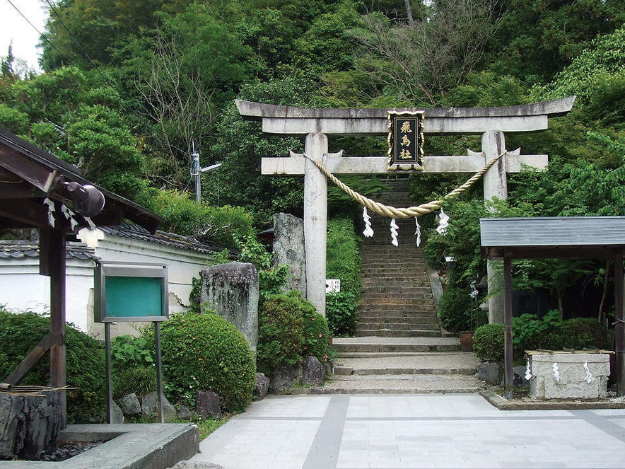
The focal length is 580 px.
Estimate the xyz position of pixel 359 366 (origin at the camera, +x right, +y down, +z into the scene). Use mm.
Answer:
(1038, 2920, 12837)

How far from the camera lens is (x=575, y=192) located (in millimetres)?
11112

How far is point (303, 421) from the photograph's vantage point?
8.45 m

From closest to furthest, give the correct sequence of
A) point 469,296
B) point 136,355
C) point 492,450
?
1. point 492,450
2. point 136,355
3. point 469,296

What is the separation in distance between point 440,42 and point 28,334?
22813mm

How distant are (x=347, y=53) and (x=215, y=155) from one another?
8320 millimetres

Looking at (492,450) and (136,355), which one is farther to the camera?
(136,355)

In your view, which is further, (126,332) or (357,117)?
(357,117)

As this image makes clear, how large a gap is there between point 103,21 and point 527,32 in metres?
19.8

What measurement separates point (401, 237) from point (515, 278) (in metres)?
12.9

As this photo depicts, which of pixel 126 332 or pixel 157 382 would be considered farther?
pixel 126 332

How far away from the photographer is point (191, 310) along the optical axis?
12.0 m

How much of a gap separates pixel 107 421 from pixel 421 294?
1408cm

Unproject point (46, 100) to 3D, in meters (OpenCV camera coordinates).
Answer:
(-7.78, -3.92, 17.30)

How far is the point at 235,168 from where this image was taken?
23.3 m

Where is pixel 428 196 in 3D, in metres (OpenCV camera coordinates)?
(4.17, -1.37, 21.05)

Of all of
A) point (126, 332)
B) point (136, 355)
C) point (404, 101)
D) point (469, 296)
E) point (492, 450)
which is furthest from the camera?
point (404, 101)

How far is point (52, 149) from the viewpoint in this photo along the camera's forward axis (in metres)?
15.7

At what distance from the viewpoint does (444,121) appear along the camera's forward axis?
43.1ft

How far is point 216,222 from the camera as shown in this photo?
53.8ft

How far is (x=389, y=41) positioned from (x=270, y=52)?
6.69 m

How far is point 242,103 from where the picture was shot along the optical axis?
42.3ft

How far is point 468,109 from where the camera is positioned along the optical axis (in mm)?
13129
